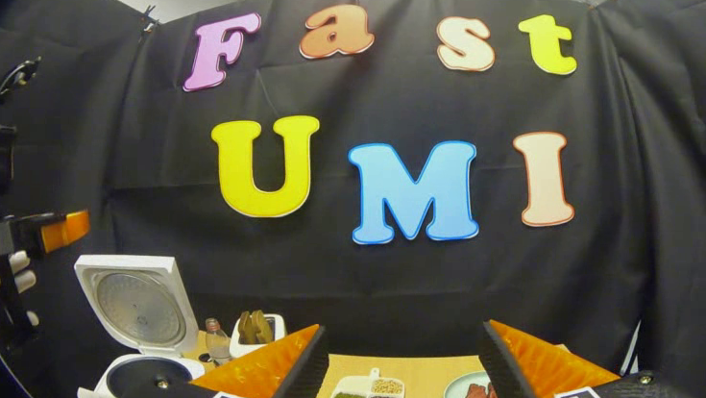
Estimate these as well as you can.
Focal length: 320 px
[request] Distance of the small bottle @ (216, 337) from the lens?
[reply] 568 mm
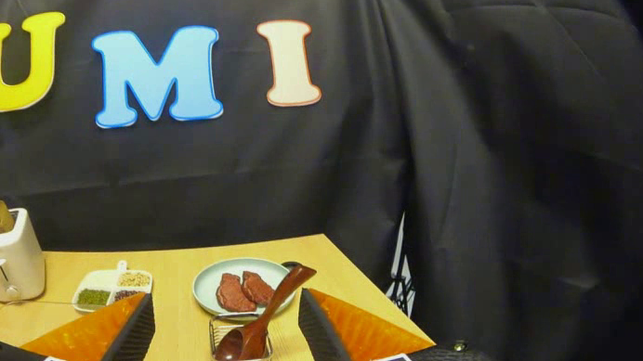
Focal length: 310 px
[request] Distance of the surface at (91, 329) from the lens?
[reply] 77 mm
